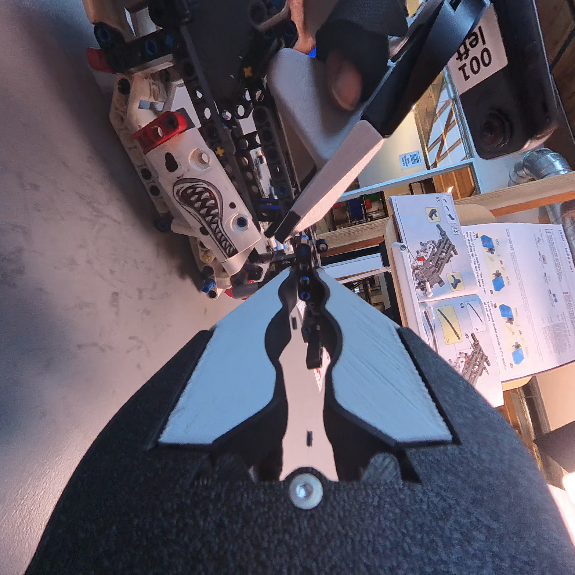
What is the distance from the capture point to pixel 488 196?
7.940 ft

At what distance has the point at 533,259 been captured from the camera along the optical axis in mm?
550

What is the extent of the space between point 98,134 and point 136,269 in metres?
0.059

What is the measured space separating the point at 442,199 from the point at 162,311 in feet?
1.791

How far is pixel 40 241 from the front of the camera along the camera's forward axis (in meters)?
0.103

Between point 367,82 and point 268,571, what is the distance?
163mm

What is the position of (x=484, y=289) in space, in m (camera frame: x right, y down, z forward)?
(0.356, 0.004, 0.504)

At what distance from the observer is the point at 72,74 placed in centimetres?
13.2

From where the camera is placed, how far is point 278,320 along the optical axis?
10.1cm

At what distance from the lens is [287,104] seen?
0.437 feet

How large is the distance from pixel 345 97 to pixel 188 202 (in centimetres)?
8.3

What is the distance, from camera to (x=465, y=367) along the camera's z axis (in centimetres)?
46.4

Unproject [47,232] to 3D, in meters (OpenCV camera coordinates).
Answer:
(-0.079, -0.018, 0.106)

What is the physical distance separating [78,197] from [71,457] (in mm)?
91

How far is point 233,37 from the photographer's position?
0.122m

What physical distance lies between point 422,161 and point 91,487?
15.462ft

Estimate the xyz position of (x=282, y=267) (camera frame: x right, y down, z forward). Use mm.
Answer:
(-1, -11, 168)

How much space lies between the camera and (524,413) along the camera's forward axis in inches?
142.86
